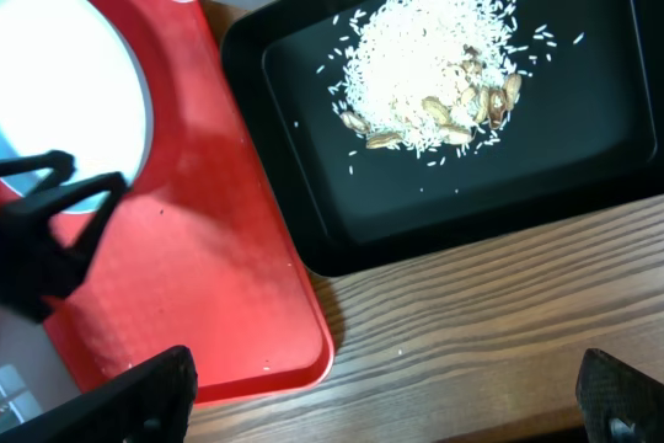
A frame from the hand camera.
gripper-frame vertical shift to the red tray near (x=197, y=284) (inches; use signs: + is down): 5.3
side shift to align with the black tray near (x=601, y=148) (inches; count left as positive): -5.8
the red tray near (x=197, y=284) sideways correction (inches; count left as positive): 6.9
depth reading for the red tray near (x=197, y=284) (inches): 14.5
